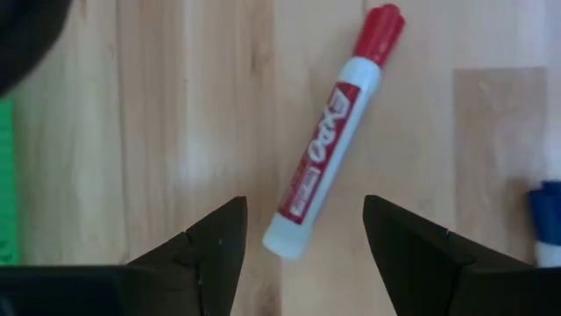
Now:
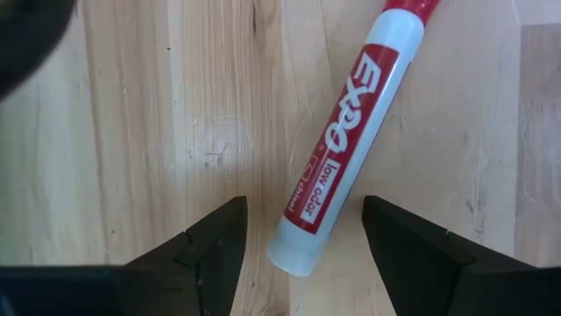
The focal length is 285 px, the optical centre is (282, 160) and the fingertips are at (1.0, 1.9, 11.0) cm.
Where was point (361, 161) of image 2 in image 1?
[334, 167]
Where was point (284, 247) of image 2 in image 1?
[277, 235]
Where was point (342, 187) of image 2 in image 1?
[321, 188]
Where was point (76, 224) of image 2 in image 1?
[102, 223]
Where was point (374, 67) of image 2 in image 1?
[344, 99]
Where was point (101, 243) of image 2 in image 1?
[123, 239]
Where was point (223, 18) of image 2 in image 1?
[229, 59]
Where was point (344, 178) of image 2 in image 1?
[323, 181]
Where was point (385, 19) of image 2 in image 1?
[351, 65]
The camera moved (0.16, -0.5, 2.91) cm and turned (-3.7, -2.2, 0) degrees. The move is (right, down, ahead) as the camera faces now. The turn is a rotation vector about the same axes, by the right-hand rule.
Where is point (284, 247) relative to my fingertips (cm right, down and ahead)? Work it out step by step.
In image 1: (277, 235)
Lens distortion: small
Without the rotation = (277, 235) rotated by (3.7, 2.2, 0) degrees = (288, 216)
Shift in y = 216 − 247 = -31 px
Pixels from centre = 216 − 160 = 56 px
Depth = (focal length × move down − pixels from centre × move ahead) / shift = (285 × (-0.5) − 56 × 2.91) / (-31) = (-142.5 − 162.96) / (-31) = -305.46 / (-31) = 9.9 cm
Right of the camera = (x − centre x) × depth / focal length = (284 − 282) × 9.9 / 285 = 0.1 cm
Down from the camera = (y − centre y) × depth / focal length = (247 − 160) × 9.9 / 285 = 3.0 cm
Offset = (right, down, depth) − fingertips = (0.1, 3.0, 9.9) − (1.0, 1.9, 11.0) = (-0.9, 1.1, -1.1) cm
Is that point where the fingertips would close? yes
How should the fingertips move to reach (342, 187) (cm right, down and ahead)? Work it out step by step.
In image 1: (321, 188)
Lens distortion: small
Without the rotation = (321, 188) rotated by (3.7, 2.2, 0) degrees = (332, 170)
Shift in y = 170 − 187 = -17 px
Pixels from centre = 170 − 160 = 10 px
Depth = (focal length × move down − pixels from centre × move ahead) / shift = (285 × (-0.5) − 10 × 2.91) / (-17) = (-142.5 − 29.1) / (-17) = -171.6 / (-17) = 10.1 cm
Right of the camera = (x − centre x) × depth / focal length = (342 − 282) × 10.1 / 285 = 2.1 cm
Down from the camera = (y − centre y) × depth / focal length = (187 − 160) × 10.1 / 285 = 1.0 cm
Offset = (right, down, depth) − fingertips = (2.1, 1.0, 10.1) − (1.0, 1.9, 11.0) = (1.1, -0.9, -0.9) cm
Is that point where the fingertips would close? maybe
